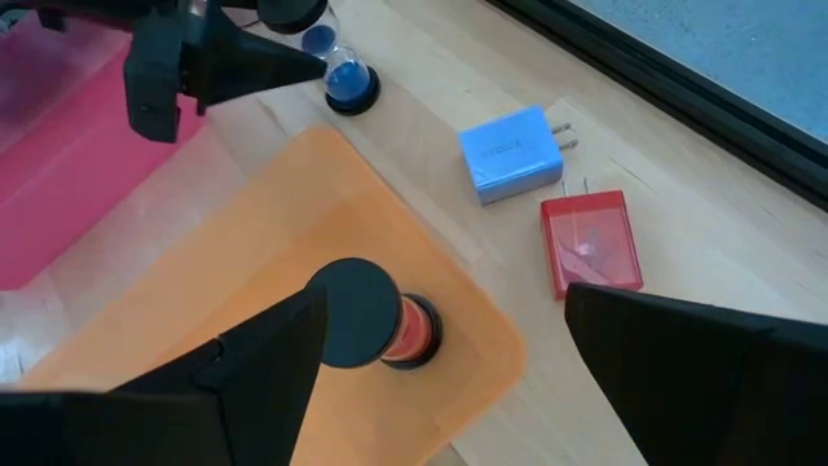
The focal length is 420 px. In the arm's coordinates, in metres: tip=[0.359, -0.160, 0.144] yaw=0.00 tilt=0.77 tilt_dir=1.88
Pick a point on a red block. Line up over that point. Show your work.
Red block: pixel (589, 240)
Going straight down, the gripper lands at: (501, 353)
Offset right in the picture ≈ 0.054 m
Offset up in the picture ≈ 0.058 m
Picture right, in the arm's axes = (cos(yaw), sin(yaw)) = (cos(0.00), sin(0.00)) = (1.000, 0.000)
Picture up, in the arm's axes = (-sin(yaw), cos(yaw)) = (0.000, 1.000)
Move = offset right × picture right + offset up × picture up = 0.054 × (1.000, 0.000) + 0.058 × (0.000, 1.000) = (0.054, 0.058) m
New position = tip + move = (0.359, -0.160) + (0.054, 0.058) = (0.413, -0.102) m
Length of the move = √(0.054² + 0.058²) = 0.079 m
Lined up already (within 0.02 m)? 0.079 ≥ 0.02, so no
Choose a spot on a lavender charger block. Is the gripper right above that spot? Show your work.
Lavender charger block: pixel (510, 153)
Going straight down, the gripper lands at: (501, 353)
Offset right in the picture ≈ 0.016 m
Offset up in the picture ≈ 0.118 m
Picture right, in the arm's axes = (cos(yaw), sin(yaw)) = (cos(0.00), sin(0.00)) = (1.000, 0.000)
Picture up, in the arm's axes = (-sin(yaw), cos(yaw)) = (0.000, 1.000)
Move = offset right × picture right + offset up × picture up = 0.016 × (1.000, 0.000) + 0.118 × (0.000, 1.000) = (0.016, 0.118) m
New position = tip + move = (0.359, -0.160) + (0.016, 0.118) = (0.375, -0.042) m
Length of the move = √(0.016² + 0.118²) = 0.119 m
Lined up (within 0.02 m)? 0.119 ≥ 0.02, so no
